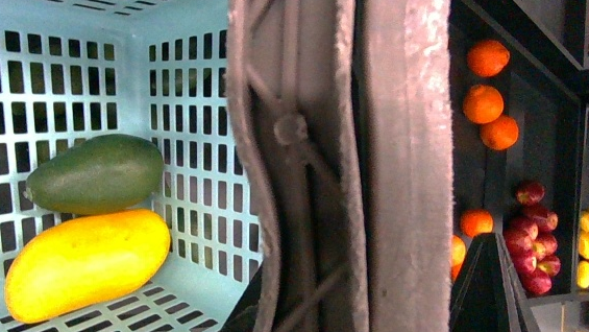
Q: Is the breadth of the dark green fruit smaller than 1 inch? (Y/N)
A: N
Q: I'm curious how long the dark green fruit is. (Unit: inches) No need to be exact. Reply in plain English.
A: 4 inches or so.
